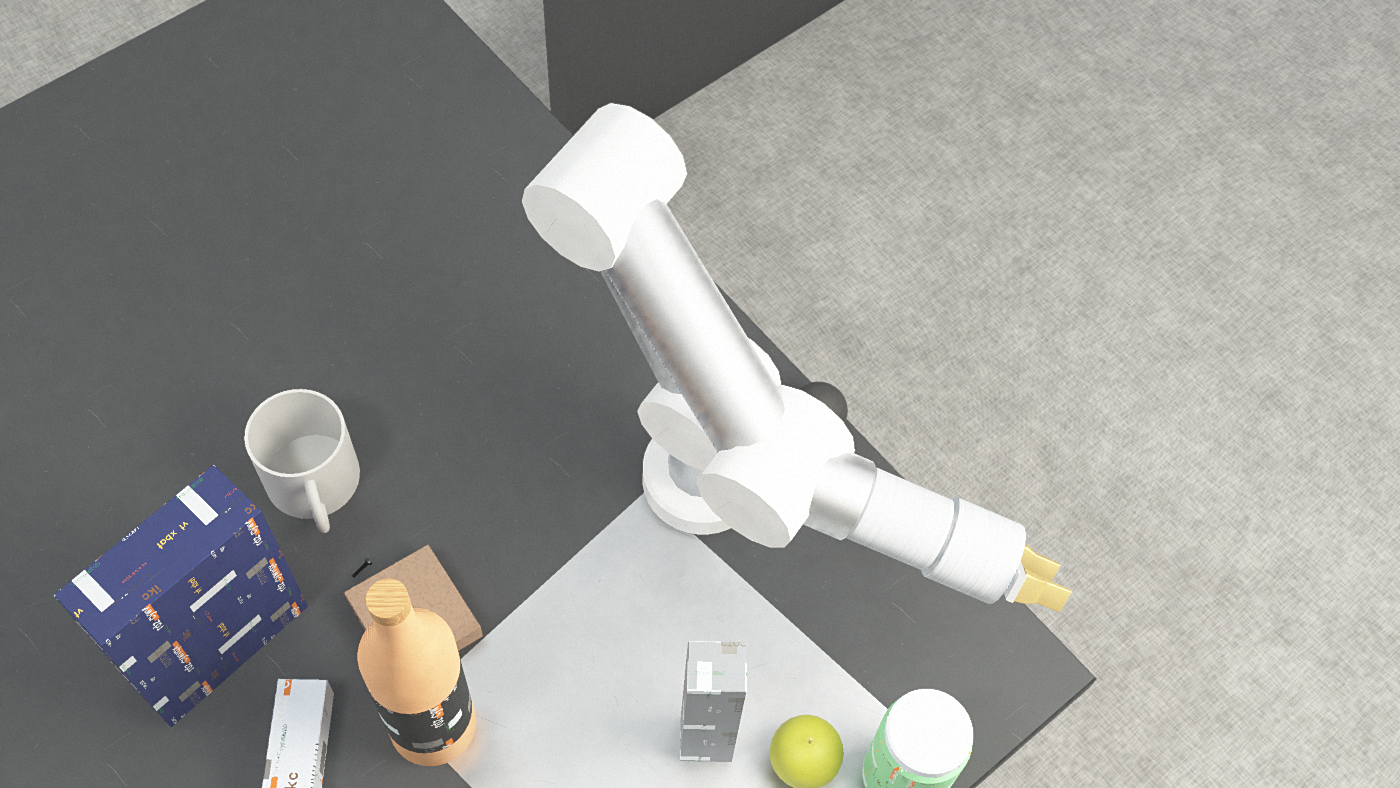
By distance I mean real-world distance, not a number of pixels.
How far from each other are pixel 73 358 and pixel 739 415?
742 millimetres

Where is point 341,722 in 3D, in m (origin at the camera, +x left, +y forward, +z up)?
(0.316, 1.390, -0.290)

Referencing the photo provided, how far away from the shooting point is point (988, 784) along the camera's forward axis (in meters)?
2.077

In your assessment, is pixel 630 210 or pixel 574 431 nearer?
pixel 630 210

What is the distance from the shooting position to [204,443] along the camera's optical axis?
1.516 meters

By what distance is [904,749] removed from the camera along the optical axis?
1.258 m

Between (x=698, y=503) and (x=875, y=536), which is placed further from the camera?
(x=698, y=503)

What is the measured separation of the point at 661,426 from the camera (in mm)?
1354

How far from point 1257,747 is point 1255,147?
102.5cm

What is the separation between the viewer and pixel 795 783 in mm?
1343

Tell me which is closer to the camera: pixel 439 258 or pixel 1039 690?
pixel 1039 690

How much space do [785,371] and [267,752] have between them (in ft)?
1.996

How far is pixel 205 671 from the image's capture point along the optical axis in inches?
53.65

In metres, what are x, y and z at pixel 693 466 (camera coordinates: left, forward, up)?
(0.006, 1.378, -0.063)

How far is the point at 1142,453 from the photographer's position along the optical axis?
7.625ft

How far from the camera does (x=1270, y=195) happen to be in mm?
2562

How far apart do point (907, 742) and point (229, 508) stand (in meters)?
0.572

